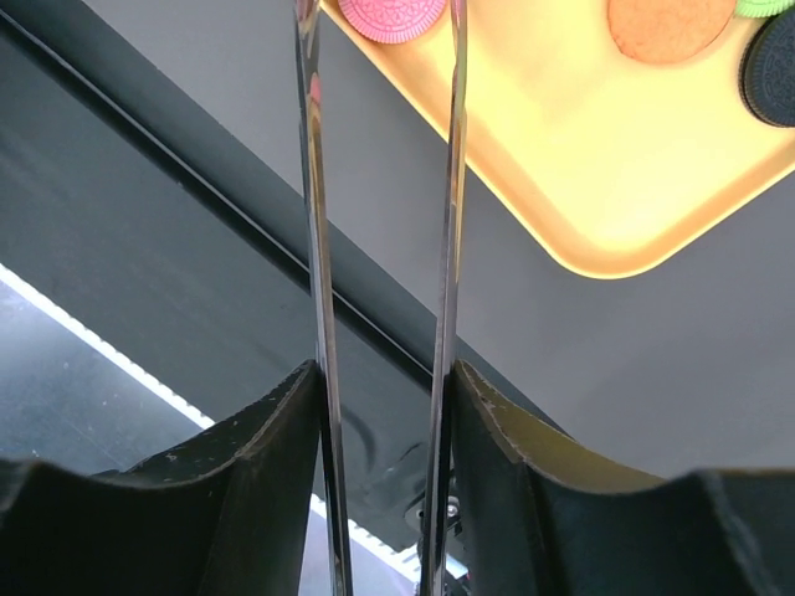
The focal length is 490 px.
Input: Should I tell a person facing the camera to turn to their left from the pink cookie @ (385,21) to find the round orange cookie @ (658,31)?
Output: yes
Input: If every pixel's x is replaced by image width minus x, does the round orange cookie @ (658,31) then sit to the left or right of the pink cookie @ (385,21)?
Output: left
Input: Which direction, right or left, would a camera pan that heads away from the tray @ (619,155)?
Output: left
